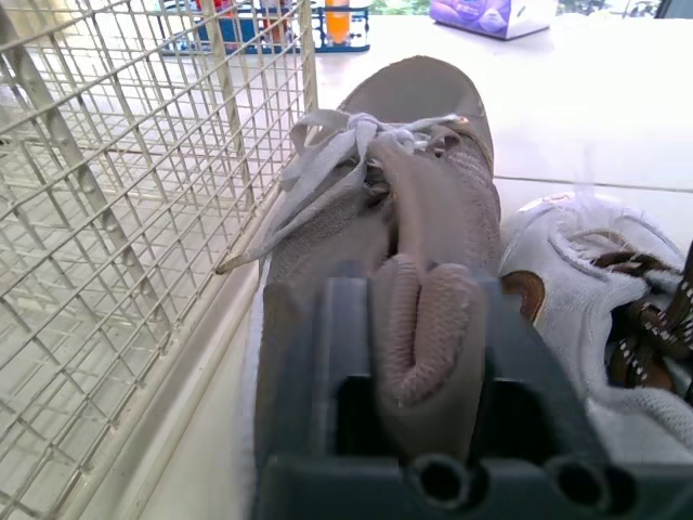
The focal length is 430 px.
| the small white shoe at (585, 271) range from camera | 139 mm |
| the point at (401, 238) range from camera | 96 mm |
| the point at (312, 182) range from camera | 128 mm |
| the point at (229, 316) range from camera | 173 mm |
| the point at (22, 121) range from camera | 100 mm |
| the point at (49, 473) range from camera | 130 mm |
